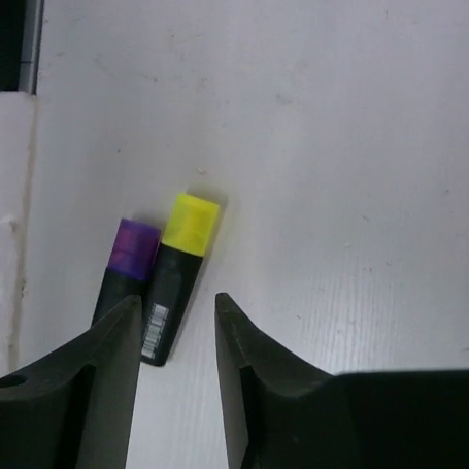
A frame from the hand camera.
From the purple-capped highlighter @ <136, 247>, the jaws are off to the right as seen in the photo.
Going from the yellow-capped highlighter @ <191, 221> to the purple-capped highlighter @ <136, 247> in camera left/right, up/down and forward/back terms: 32 mm left, 15 mm down and 6 mm forward.
